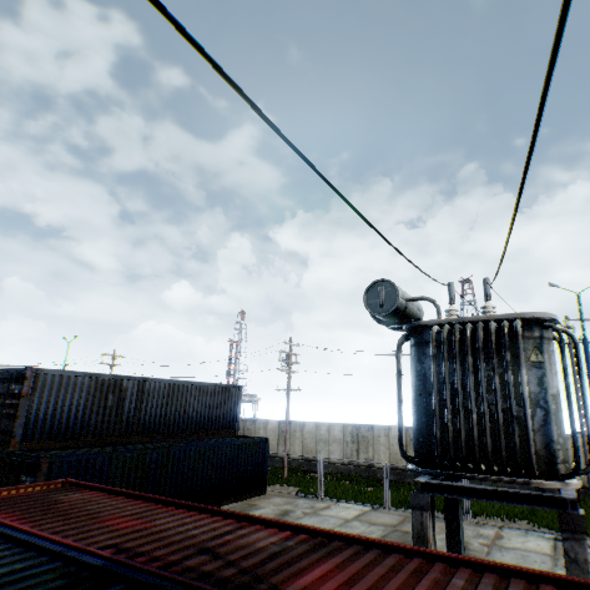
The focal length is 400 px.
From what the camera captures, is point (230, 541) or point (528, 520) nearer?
point (230, 541)

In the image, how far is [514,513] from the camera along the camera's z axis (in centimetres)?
1883

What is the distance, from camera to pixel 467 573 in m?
4.71

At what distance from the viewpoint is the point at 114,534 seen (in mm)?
6188

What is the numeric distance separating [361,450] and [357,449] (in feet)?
1.03

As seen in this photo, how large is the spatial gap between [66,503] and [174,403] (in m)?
13.5

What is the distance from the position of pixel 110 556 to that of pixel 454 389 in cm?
583

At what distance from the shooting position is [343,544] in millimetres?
5768

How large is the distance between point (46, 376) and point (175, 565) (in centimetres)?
1425

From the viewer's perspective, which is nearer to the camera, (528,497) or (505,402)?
(528,497)

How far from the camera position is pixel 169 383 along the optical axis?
2130 centimetres

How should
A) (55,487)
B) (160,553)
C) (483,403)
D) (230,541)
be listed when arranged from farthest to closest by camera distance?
(55,487) > (483,403) > (230,541) > (160,553)

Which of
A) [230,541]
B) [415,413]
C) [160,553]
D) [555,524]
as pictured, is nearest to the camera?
[160,553]

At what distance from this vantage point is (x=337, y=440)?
3036cm

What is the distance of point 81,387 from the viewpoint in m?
17.7

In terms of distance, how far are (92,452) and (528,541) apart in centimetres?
1672

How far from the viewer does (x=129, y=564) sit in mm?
4794

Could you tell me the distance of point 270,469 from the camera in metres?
31.7

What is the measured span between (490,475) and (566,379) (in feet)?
6.77

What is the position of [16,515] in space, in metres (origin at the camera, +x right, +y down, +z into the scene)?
(-4.73, 3.81, 7.25)

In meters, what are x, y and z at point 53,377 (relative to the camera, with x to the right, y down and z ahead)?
(-9.58, 3.34, 16.79)

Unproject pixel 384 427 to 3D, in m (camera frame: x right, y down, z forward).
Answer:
(6.64, 9.69, 28.56)
